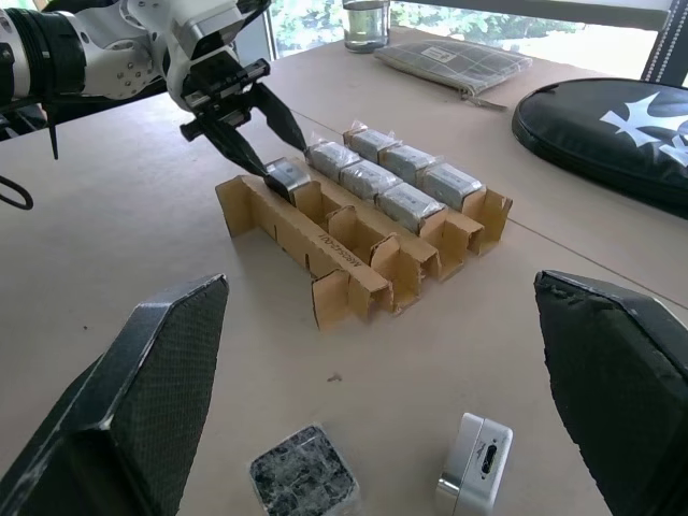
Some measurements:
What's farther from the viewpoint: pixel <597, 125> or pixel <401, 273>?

Pixel <597, 125>.

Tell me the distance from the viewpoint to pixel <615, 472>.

6.9cm.

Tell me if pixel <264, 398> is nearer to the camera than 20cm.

Nope.

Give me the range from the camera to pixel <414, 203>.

30.8cm.

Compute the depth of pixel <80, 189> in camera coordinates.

44.3cm.

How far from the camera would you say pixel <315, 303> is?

26.7cm.

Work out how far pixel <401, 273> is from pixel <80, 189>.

35.5cm.

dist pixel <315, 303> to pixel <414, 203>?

10.4cm.

